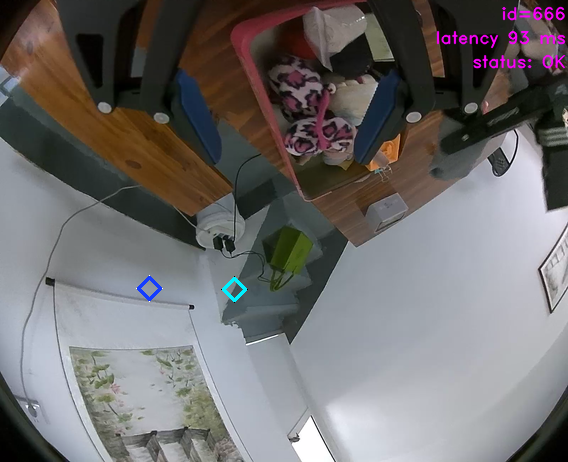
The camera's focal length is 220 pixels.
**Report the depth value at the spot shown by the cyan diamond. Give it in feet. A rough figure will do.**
approx. 4 feet

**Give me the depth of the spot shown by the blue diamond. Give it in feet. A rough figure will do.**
approx. 3 feet

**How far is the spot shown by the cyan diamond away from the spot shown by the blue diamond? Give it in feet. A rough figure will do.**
approx. 2 feet

